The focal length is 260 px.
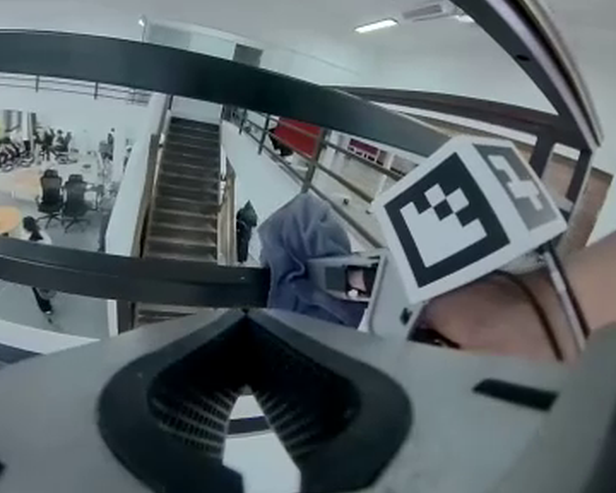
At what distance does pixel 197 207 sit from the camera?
14.230ft

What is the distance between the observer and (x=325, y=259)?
24.2 cm

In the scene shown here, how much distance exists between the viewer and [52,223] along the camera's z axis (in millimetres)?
4005

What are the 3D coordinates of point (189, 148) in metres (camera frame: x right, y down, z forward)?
(-2.422, -1.987, 4.650)

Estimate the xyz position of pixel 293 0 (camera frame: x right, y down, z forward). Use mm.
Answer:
(-6, -5553, 4294)

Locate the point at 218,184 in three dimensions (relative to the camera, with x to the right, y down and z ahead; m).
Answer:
(-1.728, -1.185, 4.703)

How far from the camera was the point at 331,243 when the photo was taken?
261 millimetres

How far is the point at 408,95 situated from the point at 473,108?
0.371m

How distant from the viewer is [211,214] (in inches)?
174.03

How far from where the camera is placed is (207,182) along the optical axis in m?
4.604

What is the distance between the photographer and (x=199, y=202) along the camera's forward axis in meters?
4.379

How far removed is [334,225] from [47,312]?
4.781 meters

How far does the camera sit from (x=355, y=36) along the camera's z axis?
5363 millimetres

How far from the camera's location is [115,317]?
2.451 metres
